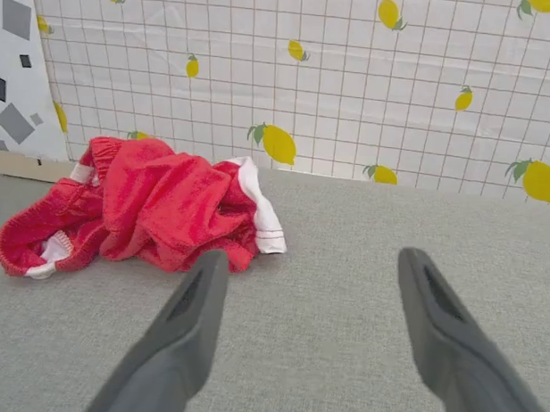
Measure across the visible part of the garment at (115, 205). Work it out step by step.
Real size ≈ 17.5 cm
Edges: (26, 209), (267, 200)
Size in pixels = √((267 − 26)² + (209 − 200)²) = 241 px
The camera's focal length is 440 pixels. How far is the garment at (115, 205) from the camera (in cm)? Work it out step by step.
Distance from the camera = focal length × real size / size in pixels = 440 × 17.5 / 241 = 32.0 cm
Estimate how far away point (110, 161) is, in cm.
33.2
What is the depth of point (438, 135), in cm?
93.6
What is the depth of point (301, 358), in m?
0.263
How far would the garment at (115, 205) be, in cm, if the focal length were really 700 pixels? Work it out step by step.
Distance from the camera = focal length × real size / size in pixels = 700 × 17.5 / 241 = 50.8 cm
